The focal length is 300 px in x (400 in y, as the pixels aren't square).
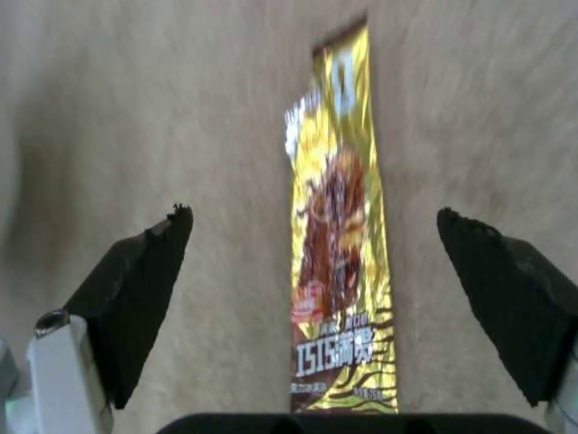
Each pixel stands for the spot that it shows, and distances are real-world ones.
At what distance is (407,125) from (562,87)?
3.57 inches

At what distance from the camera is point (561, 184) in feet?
0.59

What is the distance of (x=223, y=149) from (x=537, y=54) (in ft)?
0.77

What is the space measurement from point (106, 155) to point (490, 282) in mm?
354

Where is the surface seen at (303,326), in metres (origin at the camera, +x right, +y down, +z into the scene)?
(0.010, 0.059, 0.213)

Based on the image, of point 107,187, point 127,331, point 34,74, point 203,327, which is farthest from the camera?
point 34,74

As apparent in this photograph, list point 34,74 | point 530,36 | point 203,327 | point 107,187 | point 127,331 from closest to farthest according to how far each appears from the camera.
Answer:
1. point 127,331
2. point 530,36
3. point 203,327
4. point 107,187
5. point 34,74

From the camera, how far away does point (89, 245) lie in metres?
0.32

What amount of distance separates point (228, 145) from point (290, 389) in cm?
16.1

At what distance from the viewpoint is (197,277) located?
0.26m

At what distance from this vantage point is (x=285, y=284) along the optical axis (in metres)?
0.23

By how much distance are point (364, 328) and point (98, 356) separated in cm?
16.0

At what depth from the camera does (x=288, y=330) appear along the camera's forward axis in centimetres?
22.8

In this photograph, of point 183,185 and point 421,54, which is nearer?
point 421,54

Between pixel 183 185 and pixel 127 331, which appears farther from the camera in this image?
pixel 183 185

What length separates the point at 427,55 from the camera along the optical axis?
215mm

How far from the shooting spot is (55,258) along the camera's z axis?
1.094 ft

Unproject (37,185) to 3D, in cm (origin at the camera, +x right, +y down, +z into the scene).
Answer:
(-30.2, -2.9, 35.9)

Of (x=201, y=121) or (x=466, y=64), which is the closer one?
(x=466, y=64)

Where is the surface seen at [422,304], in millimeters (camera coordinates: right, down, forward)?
(89, 44, 198)

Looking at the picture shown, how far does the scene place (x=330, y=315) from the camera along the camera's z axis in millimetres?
207

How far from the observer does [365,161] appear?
0.667ft

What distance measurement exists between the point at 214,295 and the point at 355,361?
12.5cm
